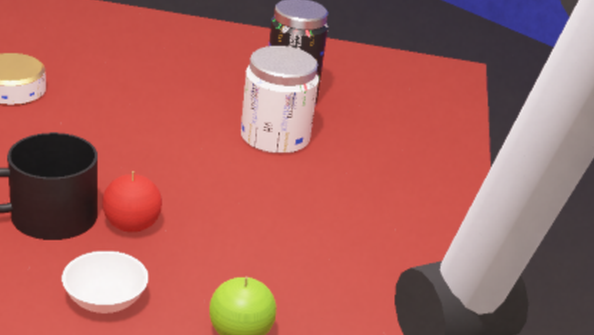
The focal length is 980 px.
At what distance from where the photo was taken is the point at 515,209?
1.950ft

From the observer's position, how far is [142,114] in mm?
1242

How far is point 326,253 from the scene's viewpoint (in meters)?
1.036

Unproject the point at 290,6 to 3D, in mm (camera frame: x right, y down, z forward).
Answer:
(-9, -204, 1250)

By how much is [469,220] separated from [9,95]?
0.753 m

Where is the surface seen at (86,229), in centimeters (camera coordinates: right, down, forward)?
(-22.1, 6.5, 101.9)

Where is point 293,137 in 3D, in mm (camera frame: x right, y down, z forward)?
(-5, -36, 1184)

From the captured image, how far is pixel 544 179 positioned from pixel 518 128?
0.033 meters

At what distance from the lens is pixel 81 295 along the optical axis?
36.42 inches

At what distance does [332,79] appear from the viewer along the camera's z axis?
138.6 centimetres

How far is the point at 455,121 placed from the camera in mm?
1323

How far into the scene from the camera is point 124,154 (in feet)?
3.794

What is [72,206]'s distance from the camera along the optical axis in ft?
3.242

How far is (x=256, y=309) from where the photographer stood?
872 millimetres
